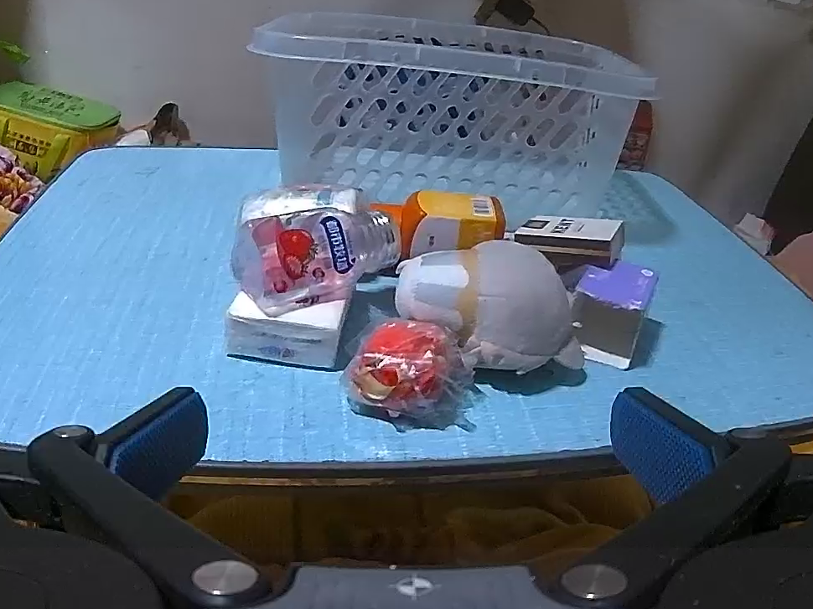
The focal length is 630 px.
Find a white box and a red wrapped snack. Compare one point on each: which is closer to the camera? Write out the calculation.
White box: at (287, 332), depth ≈ 27.8 cm
Red wrapped snack: at (405, 369), depth ≈ 25.1 cm
Comparison: 25.1 < 27.8
Closer to the camera: red wrapped snack
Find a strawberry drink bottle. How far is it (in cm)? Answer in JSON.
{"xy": [313, 248], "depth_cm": 28.4}
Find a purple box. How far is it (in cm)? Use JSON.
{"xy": [614, 311], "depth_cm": 29.8}
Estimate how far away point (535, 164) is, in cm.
41.9
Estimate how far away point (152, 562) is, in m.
0.060
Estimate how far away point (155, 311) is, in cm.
31.4
